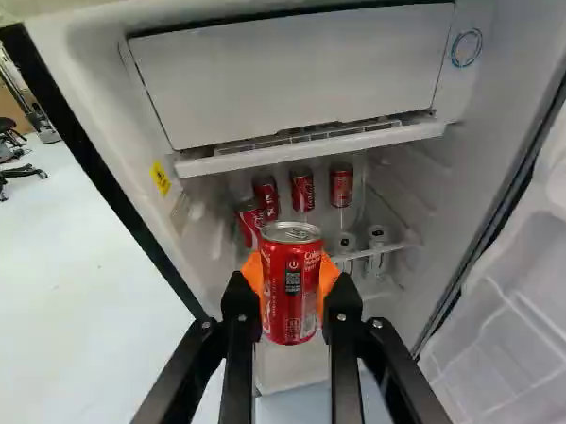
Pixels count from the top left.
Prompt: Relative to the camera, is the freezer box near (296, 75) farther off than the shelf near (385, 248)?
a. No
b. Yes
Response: a

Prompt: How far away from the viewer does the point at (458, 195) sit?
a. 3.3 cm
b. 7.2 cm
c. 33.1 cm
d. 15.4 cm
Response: c

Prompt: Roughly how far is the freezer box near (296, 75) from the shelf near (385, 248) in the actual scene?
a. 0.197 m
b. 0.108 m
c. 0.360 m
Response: c

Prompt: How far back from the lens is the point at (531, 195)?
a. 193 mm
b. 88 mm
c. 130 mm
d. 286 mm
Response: a

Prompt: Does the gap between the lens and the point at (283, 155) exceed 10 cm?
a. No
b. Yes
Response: b

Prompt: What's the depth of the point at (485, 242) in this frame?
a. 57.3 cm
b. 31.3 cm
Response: b

